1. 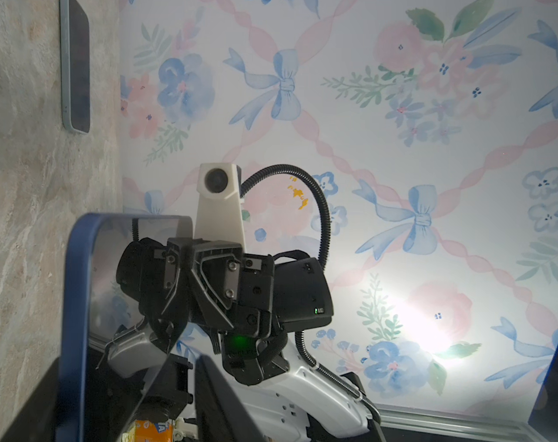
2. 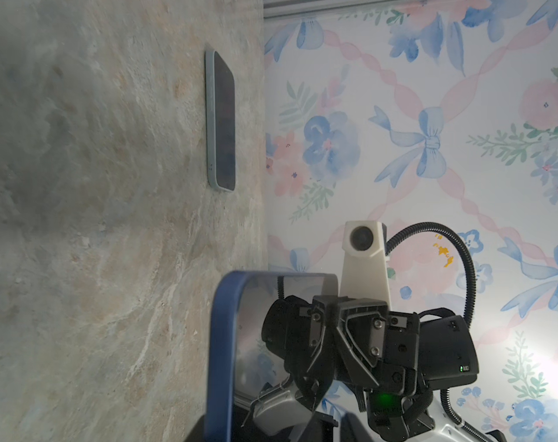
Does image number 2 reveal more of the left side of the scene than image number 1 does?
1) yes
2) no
1)
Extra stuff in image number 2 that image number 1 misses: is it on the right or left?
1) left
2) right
1)
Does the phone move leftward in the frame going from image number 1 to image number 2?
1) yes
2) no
2)
